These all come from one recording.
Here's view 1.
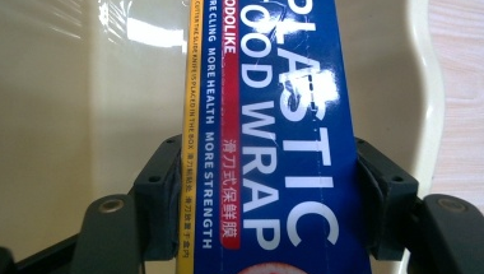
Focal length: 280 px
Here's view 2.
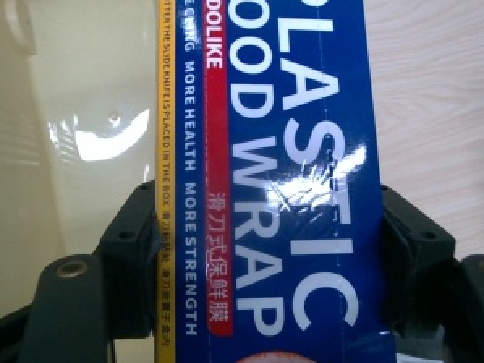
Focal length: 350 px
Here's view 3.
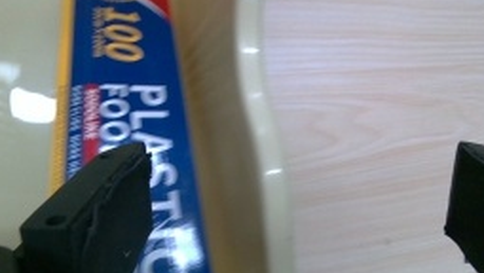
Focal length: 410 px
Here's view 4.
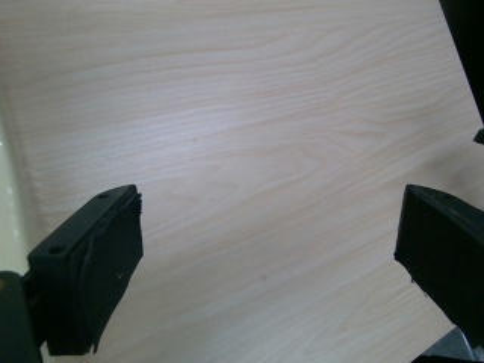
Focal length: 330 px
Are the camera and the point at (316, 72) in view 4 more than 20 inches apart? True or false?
false

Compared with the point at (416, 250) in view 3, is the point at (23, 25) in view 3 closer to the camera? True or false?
true

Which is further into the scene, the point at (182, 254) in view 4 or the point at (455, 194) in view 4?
The point at (455, 194) in view 4 is further away.

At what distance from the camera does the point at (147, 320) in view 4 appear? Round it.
Around 10 inches.

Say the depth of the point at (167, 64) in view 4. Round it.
It's 11 inches away.

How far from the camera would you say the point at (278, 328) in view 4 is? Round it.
It's about 12 inches away.

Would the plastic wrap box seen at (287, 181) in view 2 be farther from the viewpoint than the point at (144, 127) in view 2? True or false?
false

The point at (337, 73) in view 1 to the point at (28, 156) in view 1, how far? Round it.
That's roughly 9 inches.

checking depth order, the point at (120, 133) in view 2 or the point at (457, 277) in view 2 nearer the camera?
The point at (457, 277) in view 2.

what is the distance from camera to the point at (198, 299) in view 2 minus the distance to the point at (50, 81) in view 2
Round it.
Something like -10 inches.

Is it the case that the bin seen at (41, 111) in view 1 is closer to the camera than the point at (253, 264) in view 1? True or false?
false

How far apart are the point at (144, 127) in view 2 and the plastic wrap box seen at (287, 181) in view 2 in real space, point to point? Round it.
~12 inches

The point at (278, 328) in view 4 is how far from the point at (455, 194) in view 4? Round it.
Around 12 inches, point to point.

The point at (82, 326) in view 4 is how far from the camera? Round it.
I'd say 3 inches.

